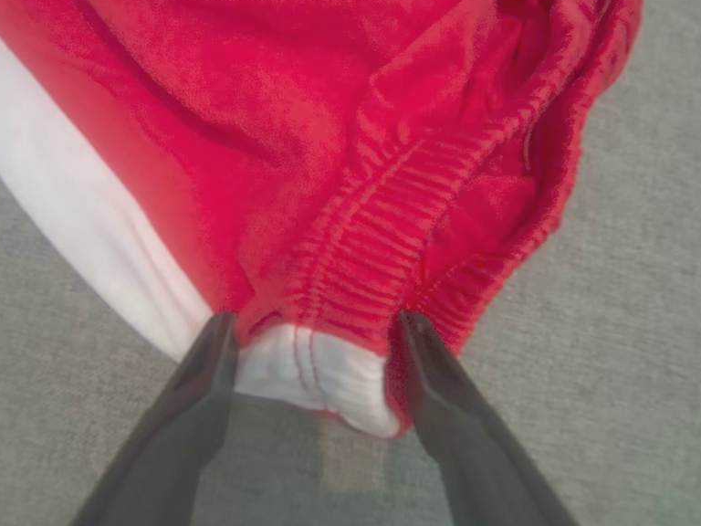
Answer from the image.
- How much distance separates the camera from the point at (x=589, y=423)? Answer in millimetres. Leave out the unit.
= 112
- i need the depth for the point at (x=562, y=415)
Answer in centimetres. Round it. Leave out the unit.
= 11
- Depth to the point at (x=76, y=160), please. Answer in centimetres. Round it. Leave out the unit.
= 10
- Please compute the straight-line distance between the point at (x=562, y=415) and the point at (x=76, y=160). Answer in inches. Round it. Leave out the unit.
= 5
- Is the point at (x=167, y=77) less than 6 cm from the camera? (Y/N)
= N
